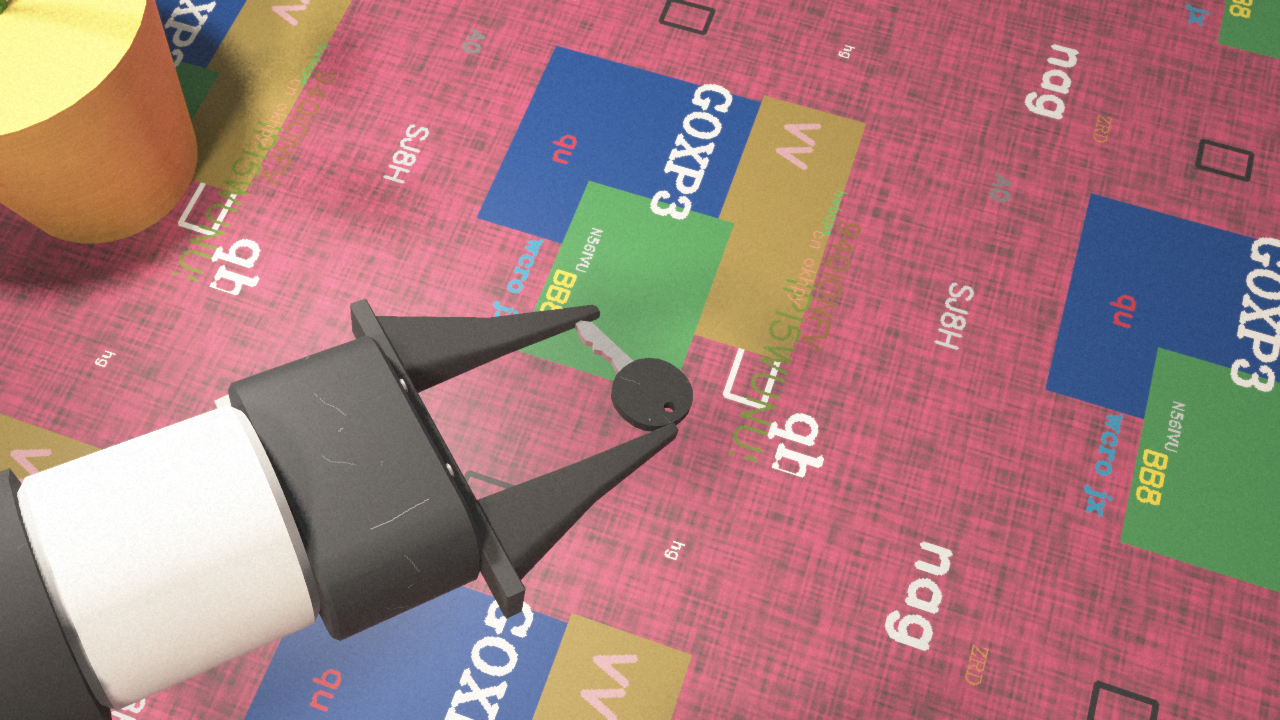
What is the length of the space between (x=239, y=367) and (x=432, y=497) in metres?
0.305

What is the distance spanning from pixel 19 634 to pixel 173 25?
1.641 ft

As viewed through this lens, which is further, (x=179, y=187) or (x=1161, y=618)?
(x=179, y=187)

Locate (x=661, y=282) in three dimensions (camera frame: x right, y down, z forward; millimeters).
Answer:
(11, -41, 637)

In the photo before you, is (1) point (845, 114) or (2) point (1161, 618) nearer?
(2) point (1161, 618)

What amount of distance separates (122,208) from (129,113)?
7.1 centimetres

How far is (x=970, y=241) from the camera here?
64.4 centimetres

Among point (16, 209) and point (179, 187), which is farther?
point (179, 187)

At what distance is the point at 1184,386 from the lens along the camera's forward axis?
609 millimetres

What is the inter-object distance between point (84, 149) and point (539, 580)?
0.293 metres

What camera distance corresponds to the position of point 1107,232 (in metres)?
0.645

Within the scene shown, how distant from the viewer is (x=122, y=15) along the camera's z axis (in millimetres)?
552

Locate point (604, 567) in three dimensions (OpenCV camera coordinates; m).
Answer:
(-0.017, 0.099, 0.576)

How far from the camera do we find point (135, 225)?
0.646 meters

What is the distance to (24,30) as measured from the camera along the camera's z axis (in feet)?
1.802

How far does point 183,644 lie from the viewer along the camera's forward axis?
327 millimetres

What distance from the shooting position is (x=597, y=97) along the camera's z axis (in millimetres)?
685
